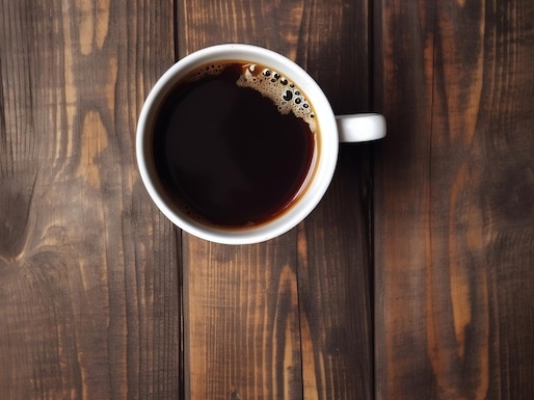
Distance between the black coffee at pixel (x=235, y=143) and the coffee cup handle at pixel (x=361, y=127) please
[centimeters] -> 5.9
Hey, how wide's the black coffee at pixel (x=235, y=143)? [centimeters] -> 7.4
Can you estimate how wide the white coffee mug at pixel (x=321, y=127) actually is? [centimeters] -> 8.6
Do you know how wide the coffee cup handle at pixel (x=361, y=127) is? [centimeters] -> 1.1
